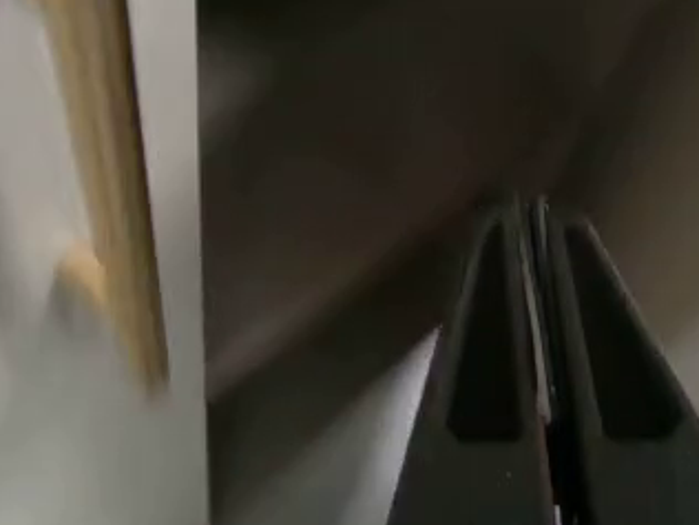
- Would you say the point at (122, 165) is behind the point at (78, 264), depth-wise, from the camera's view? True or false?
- False.
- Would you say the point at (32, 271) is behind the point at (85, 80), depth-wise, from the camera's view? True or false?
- True.
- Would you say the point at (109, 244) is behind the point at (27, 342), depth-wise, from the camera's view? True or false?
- False.
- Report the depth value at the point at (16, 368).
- 21.9cm.
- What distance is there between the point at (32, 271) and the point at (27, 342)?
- 2.8cm.
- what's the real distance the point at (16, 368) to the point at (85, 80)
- 11.0cm.
